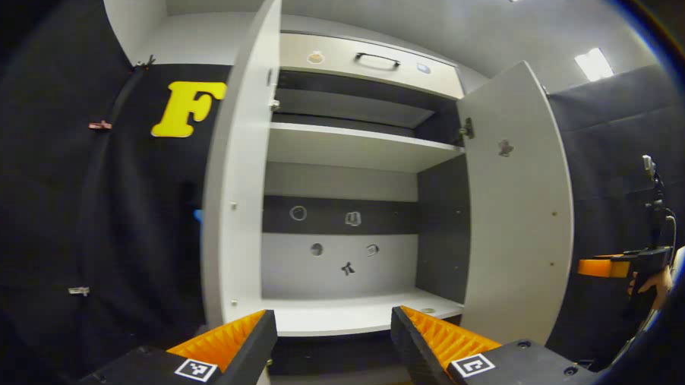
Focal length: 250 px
Which has the larger distance to the camera, the spot at pixel (484, 209) or the shelves seen at (346, 148)? Format: JSON
Answer: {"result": "shelves seen at (346, 148)"}
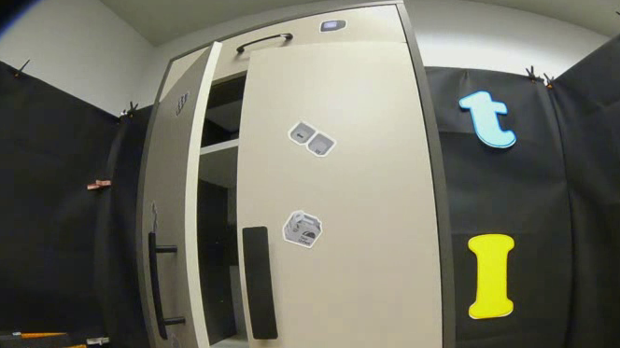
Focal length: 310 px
Which has the larger distance to the camera, the spot at pixel (182, 67) or the spot at pixel (361, 37)? Format: JSON
Answer: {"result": "spot at pixel (182, 67)"}
